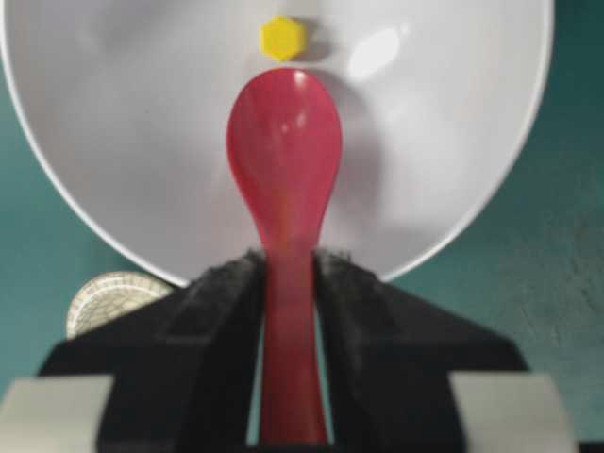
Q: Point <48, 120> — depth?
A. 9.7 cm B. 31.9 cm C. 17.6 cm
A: C
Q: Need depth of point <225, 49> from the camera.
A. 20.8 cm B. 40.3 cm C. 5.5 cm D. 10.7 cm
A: A
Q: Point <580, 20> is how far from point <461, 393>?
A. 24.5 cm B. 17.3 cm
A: B
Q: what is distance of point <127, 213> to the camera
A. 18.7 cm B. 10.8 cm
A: A
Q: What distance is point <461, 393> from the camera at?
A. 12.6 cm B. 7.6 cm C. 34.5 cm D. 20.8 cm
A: B
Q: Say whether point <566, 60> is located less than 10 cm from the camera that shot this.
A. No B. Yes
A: A
